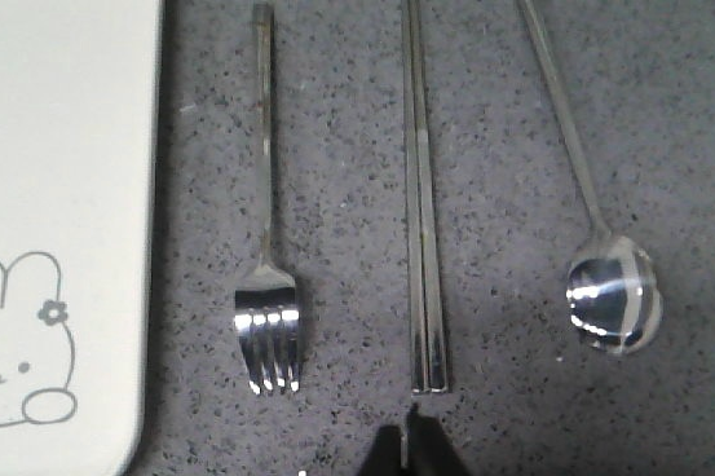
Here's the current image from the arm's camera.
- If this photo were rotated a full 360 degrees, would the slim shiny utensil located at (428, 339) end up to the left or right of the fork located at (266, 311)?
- Right.
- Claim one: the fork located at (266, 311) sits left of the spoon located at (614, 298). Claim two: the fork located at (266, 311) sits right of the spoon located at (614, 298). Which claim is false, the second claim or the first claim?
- The second claim.
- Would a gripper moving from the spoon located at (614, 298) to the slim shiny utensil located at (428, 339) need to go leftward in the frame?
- Yes.
